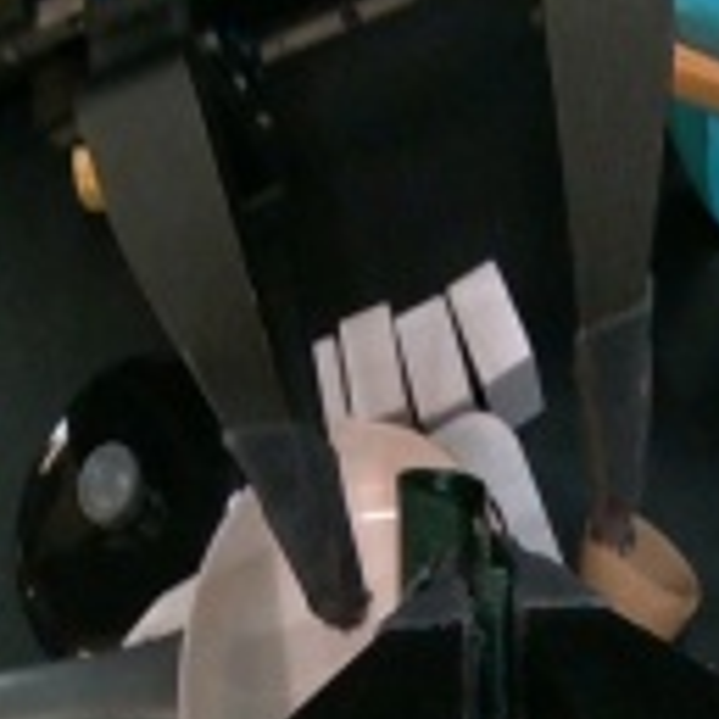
> Looking at this photo, what's the depth of pixel column 158, row 532? Use centimeters.
36.6 cm
> How far off is pixel column 426, row 58 from whoever took this picture? Use centimeters.
42.3 cm
> Determine whether pixel column 521, row 275 is positioned at a distance of less than 51 cm from the camera.
yes
> What's the depth of pixel column 376, row 482 in this frame? Use centimeters.
29.9 cm
> Quick one: depth of pixel column 571, row 671? Use centimeters.
9.6 cm
> What's the camera's distance to pixel column 309, row 275? Use centimeters.
39.5 cm
